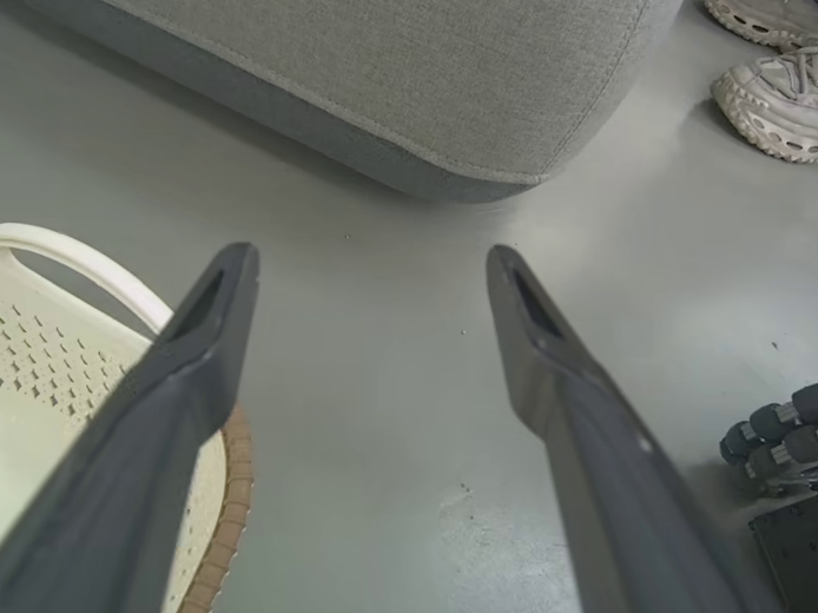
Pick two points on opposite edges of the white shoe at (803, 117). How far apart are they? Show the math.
Physical span ~ 14.0 cm
Edge pixels: (787, 53), (814, 160)
Apparent span = sqrt((814 - 787)**2 + (160 - 53)**2) = 110 px
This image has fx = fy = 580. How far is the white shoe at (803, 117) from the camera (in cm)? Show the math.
Depth = focal length * physical span / apparent span = 580 * 14.0 / 110 = 73.8 cm
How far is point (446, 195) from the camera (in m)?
0.446
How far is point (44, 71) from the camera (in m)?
0.516
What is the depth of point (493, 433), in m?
0.411
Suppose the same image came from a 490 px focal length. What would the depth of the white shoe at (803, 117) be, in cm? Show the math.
Depth = focal length * physical span / apparent span = 490 * 14.0 / 110 = 62.4 cm
